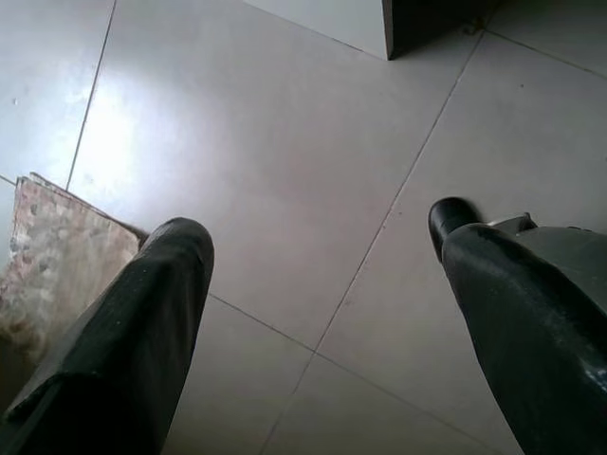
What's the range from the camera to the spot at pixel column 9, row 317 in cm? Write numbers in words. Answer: eighty-four centimetres
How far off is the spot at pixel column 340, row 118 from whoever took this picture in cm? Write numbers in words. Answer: sixty-one centimetres
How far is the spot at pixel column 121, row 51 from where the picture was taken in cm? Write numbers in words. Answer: sixty-seven centimetres
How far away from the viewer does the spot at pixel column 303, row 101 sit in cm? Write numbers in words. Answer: sixty-two centimetres
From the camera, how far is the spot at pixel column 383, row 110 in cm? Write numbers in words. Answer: sixty centimetres
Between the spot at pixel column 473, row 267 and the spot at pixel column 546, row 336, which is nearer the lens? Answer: the spot at pixel column 546, row 336
